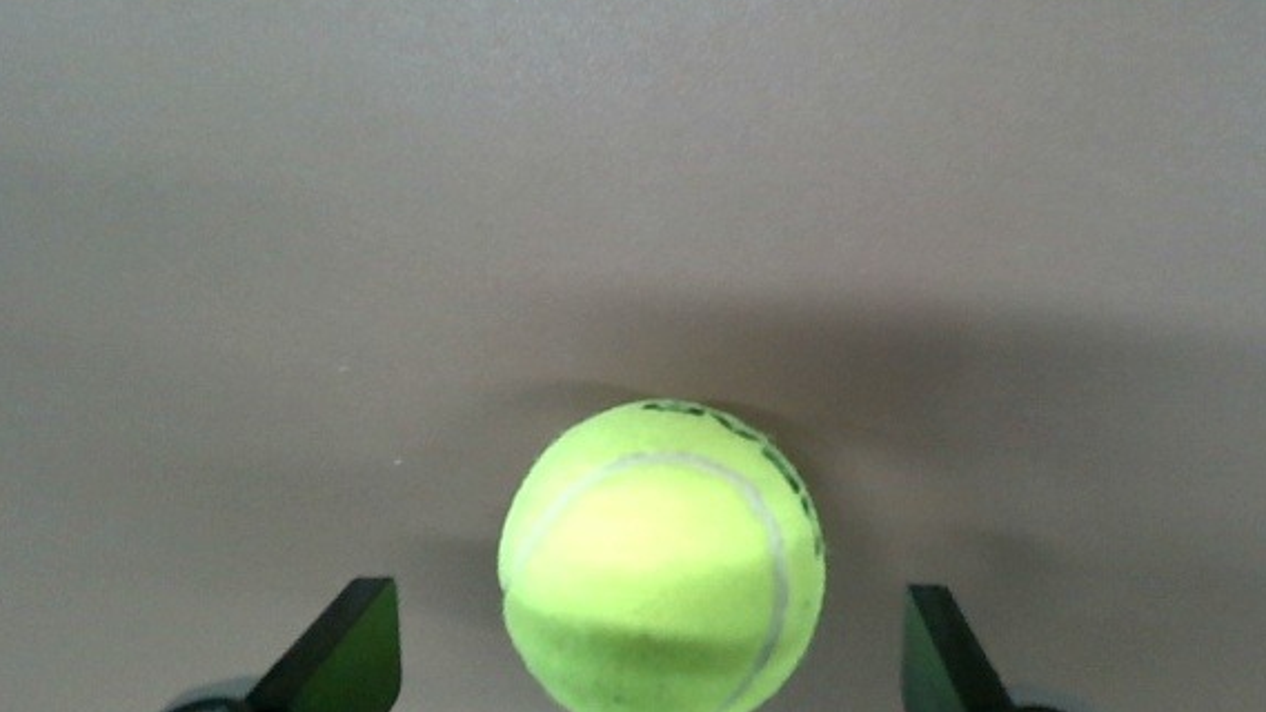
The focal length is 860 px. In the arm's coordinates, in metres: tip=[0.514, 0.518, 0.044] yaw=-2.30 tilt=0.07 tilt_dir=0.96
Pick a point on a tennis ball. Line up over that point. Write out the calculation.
Tennis ball: pixel (661, 564)
Spot straight below the gripper: (658, 604)
Error right in the picture ≈ 0.001 m
Error up in the picture ≈ 0.009 m
Picture right, in the arm's axes = (cos(yaw), sin(yaw)) = (cos(-2.30), sin(-2.30)) = (-0.666, -0.746)
Picture up, in the arm's axes = (-sin(yaw), cos(yaw)) = (0.746, -0.666)
Move = error right × picture right + error up × picture up = 0.001 × (-0.666, -0.746) + 0.009 × (0.746, -0.666) = (0.006, -0.007) m
Target = tip + move = (0.514, 0.518) + (0.006, -0.007) = (0.520, 0.511) m
Length of the move = √(0.006² + (-0.007)²) = 0.009 m
Already lined up (within 0.02 m)? 0.009 < 0.02, so yes
